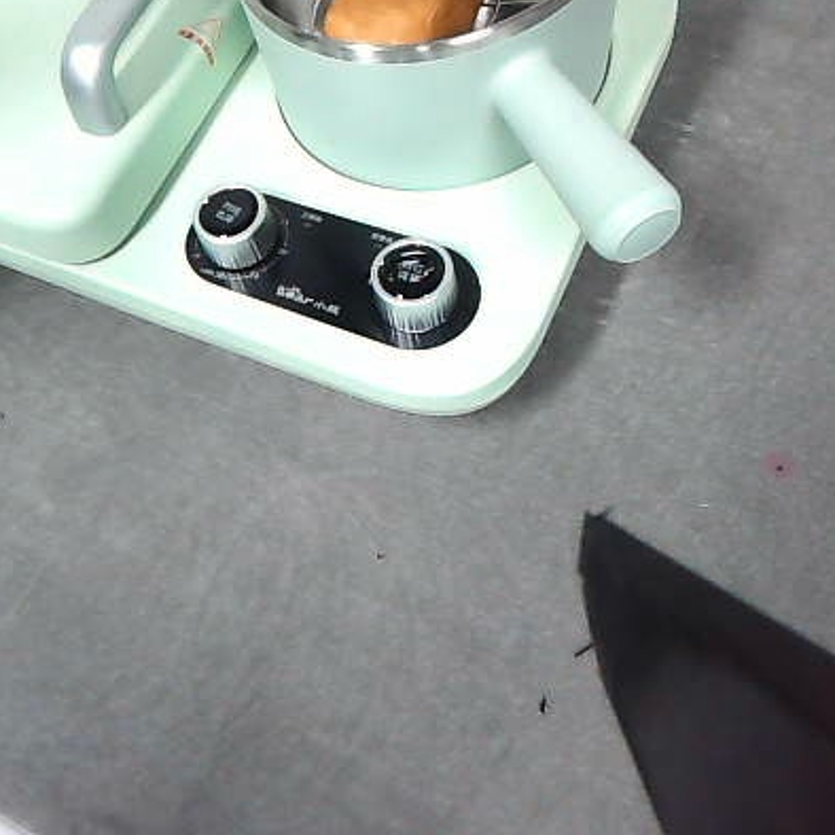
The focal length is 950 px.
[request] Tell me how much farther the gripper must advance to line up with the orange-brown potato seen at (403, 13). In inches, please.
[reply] 10.7 inches more.
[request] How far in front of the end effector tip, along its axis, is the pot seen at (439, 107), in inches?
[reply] Estimated 10.5 inches.
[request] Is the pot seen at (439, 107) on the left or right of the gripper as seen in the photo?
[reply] Going by the photo, right.
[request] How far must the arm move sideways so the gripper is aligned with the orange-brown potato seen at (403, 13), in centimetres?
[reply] Roughly 4.4 centimetres right for the orange-brown potato seen at (403, 13).
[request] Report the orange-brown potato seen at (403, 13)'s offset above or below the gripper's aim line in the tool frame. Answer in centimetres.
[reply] The TCP, moving up or down in the gripper's frame to center on the orange-brown potato seen at (403, 13), needs to go 5.1 centimetres up.
